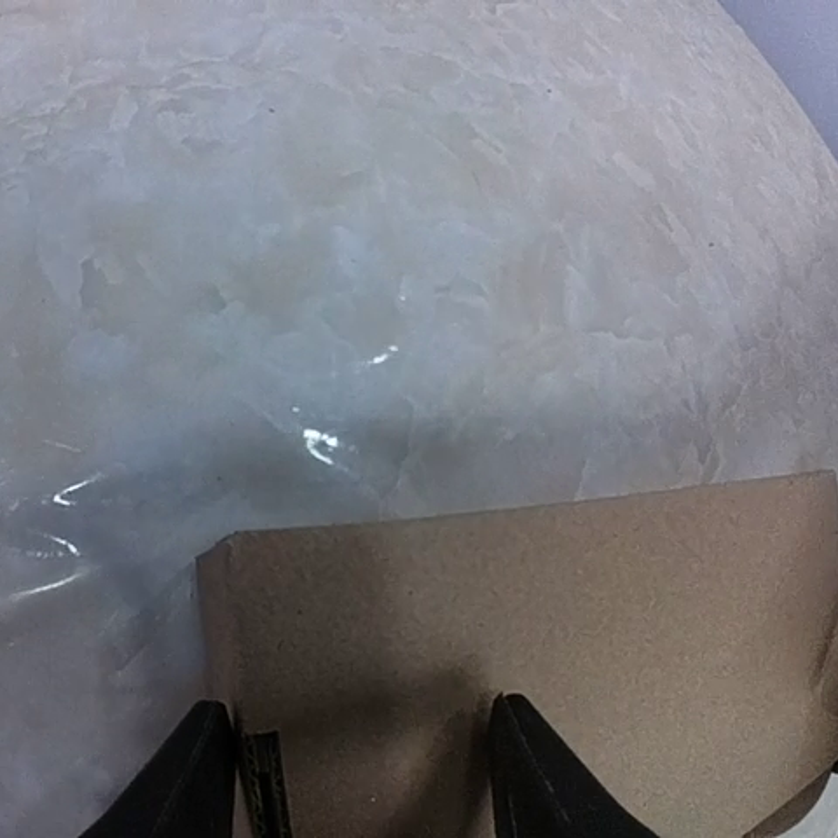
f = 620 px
Lateral offset, tool tip to the box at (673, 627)? I need it in centimetres.

6.7 centimetres right.

What's the forward offset of the box from the fingertips along the tool axis? I need it in centimetres.

2.0 centimetres.

